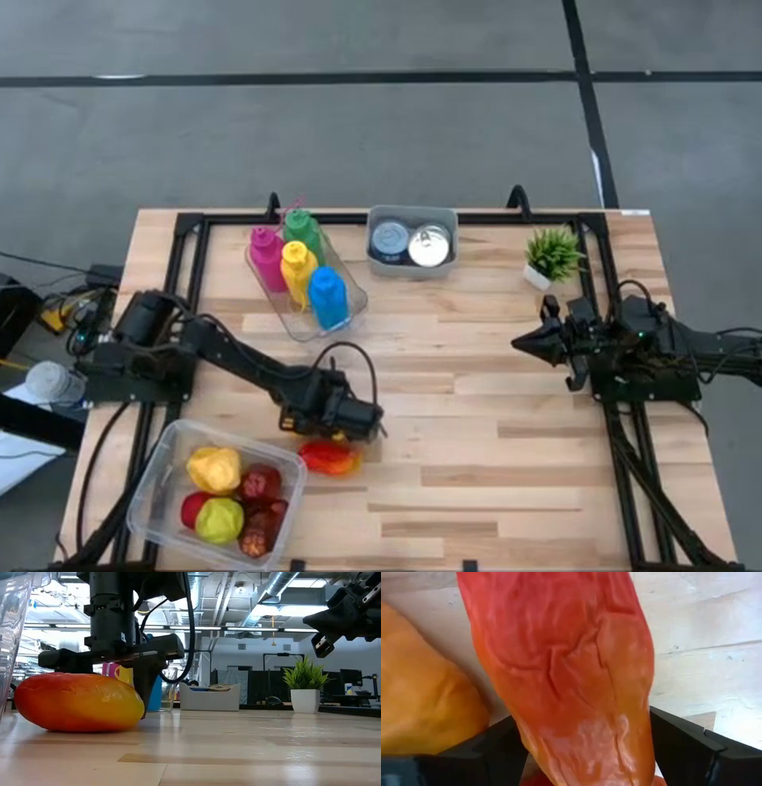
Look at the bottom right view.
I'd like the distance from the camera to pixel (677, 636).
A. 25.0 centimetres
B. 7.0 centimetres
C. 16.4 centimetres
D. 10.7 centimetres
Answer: D. 10.7 centimetres
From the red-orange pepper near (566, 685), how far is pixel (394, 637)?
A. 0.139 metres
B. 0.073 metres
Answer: B. 0.073 metres
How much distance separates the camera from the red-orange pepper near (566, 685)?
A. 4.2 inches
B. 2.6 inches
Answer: B. 2.6 inches
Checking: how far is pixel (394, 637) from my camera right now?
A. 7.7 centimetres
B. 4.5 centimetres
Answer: A. 7.7 centimetres
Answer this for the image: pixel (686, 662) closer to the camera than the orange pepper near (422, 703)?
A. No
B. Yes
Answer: A. No
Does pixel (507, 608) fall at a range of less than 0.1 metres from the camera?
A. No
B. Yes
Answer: B. Yes
